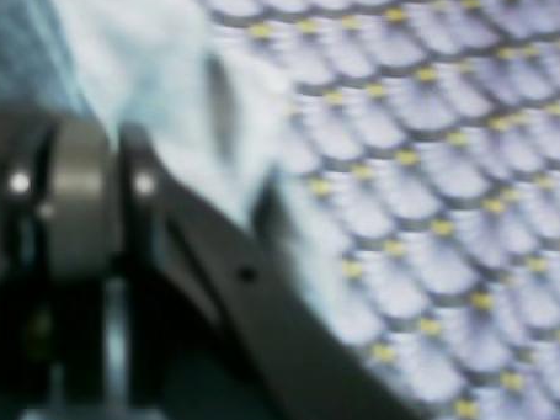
Operator: is the spot at x=458, y=276 further away than 100 mm from cam
Yes or no?
Robot: yes
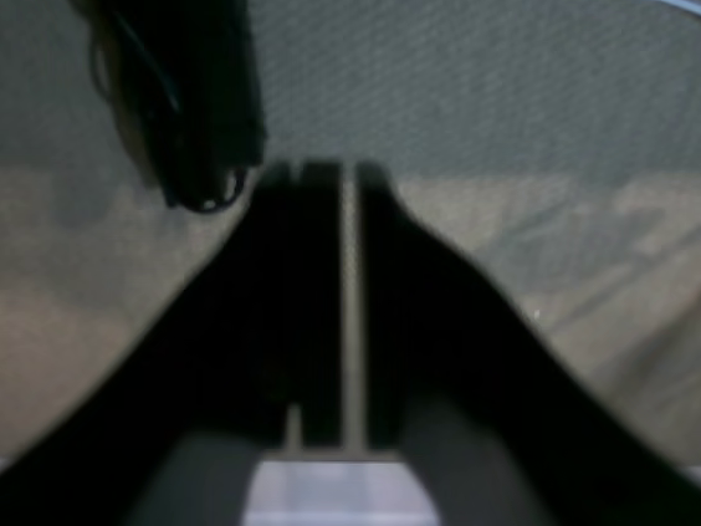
Operator: is the grey carpet floor at x=443, y=0 further away than 1000 mm from cam
Yes or no?
Robot: no
